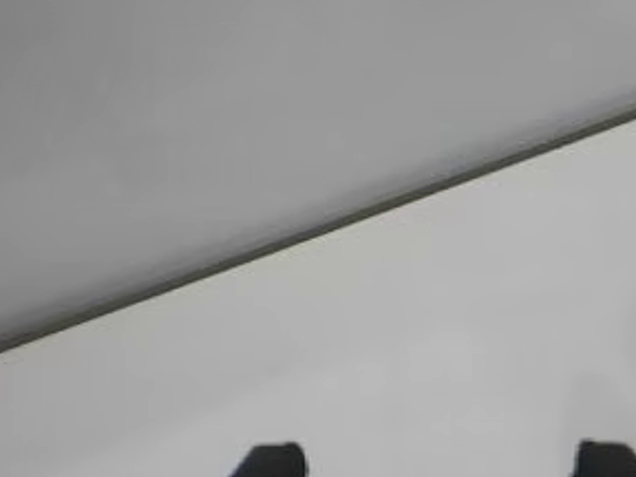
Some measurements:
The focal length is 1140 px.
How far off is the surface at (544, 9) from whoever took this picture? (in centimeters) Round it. 31
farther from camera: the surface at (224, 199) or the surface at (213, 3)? surface at (224, 199)
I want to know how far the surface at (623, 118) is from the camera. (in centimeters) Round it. 37
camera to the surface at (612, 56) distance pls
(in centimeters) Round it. 35
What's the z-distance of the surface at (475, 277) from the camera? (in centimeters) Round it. 33
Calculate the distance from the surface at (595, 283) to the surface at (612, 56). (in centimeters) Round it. 7
